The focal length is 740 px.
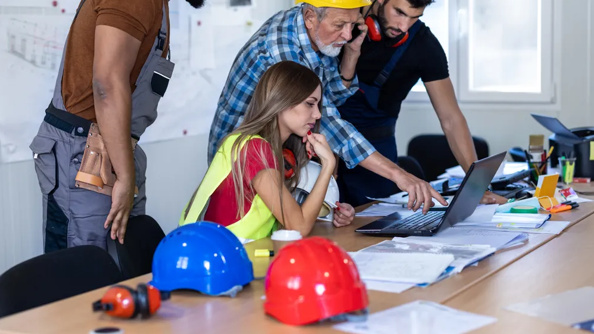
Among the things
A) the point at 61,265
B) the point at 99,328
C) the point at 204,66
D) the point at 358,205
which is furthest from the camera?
the point at 204,66

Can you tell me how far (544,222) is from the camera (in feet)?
7.41

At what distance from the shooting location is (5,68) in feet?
9.66

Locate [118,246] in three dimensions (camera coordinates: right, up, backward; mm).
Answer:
(-499, -221, -2070)

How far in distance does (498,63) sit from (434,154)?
805 millimetres

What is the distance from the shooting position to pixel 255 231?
2170 millimetres

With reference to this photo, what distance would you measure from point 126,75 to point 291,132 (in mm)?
545

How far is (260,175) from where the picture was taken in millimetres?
2175

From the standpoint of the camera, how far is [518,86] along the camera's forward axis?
180 inches

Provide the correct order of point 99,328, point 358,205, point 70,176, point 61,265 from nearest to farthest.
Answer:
point 99,328 → point 61,265 → point 70,176 → point 358,205

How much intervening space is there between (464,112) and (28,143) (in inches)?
108

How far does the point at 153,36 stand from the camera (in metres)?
2.29

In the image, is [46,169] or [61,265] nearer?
[61,265]

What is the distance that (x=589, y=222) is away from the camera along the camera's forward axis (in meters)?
2.29

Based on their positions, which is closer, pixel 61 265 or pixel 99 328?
pixel 99 328

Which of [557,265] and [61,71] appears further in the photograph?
[61,71]

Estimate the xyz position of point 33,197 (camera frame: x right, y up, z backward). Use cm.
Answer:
(-111, -13, -313)

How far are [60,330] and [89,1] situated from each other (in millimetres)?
1221

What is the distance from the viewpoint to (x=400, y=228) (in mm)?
2120

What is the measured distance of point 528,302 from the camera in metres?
1.46

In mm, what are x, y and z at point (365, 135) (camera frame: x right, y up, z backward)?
(295, 136, -3185)

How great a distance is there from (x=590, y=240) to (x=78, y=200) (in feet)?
4.90

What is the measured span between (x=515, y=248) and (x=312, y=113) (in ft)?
2.53
